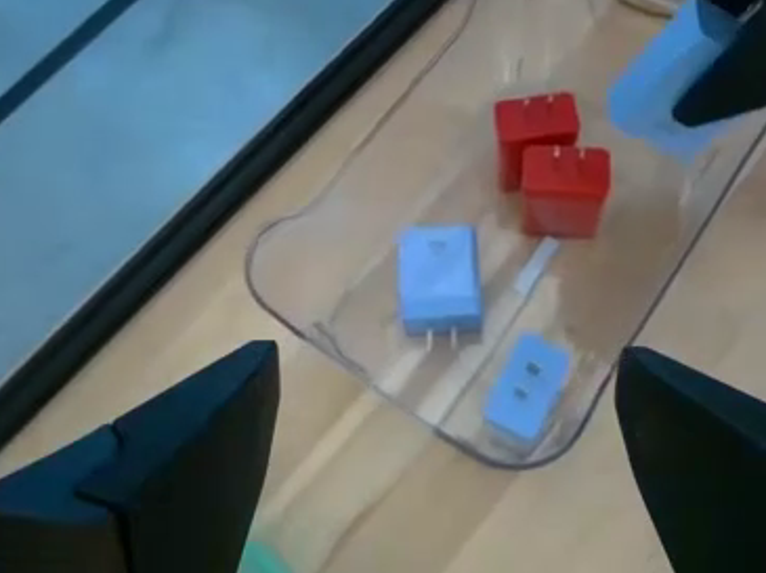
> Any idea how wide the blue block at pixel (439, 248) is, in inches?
I'd estimate 1.7 inches.
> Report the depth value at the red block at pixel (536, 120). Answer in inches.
Depth: 14.9 inches.
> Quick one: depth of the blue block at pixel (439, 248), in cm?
Close to 38.5 centimetres.
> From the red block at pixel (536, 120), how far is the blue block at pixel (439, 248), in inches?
Around 3.5 inches, point to point.
